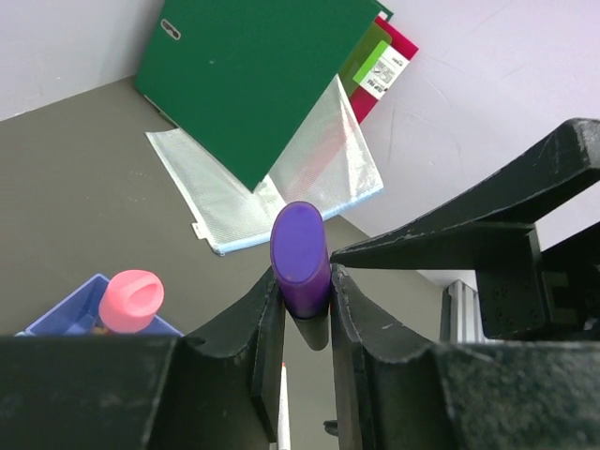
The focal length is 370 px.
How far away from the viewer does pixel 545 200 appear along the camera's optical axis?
0.426ft

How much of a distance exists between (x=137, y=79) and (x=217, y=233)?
31.4 centimetres

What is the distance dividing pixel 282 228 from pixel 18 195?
447mm

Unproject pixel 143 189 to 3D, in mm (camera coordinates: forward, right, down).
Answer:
(507, -224, -50)

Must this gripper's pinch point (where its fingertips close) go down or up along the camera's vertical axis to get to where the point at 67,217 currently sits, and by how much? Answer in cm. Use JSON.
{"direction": "up", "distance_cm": 2.9}

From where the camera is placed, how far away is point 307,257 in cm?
9.8

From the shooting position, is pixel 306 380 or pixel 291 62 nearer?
pixel 306 380

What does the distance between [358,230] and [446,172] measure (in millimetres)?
189

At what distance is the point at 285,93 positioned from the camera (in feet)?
1.69

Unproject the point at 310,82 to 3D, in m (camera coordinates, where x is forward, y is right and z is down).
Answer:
(0.497, 0.008, -0.195)

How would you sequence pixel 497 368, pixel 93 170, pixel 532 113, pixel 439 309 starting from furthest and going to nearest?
pixel 439 309, pixel 532 113, pixel 93 170, pixel 497 368

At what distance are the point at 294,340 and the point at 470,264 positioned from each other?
337 mm

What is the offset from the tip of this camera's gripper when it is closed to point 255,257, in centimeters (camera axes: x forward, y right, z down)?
(38.6, -7.3, 2.7)

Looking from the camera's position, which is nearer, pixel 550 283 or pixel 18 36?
pixel 550 283

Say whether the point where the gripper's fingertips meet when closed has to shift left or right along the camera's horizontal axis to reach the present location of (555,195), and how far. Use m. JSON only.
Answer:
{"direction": "right", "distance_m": 0.087}

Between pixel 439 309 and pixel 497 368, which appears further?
pixel 439 309

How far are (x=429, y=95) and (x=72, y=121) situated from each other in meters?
0.54

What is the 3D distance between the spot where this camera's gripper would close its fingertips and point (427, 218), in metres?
0.06

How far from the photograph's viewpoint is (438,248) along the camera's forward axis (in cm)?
16.9

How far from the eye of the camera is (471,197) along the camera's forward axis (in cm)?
15.1

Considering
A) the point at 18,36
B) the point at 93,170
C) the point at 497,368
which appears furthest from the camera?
the point at 93,170

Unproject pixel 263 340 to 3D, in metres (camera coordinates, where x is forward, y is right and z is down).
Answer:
(0.076, -0.008, 0.024)

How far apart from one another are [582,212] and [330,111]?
45.7 centimetres

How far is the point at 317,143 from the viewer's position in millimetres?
596

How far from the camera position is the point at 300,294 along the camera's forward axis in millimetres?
102

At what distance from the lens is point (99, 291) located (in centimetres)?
34.6

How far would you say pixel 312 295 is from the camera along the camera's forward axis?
0.347 feet
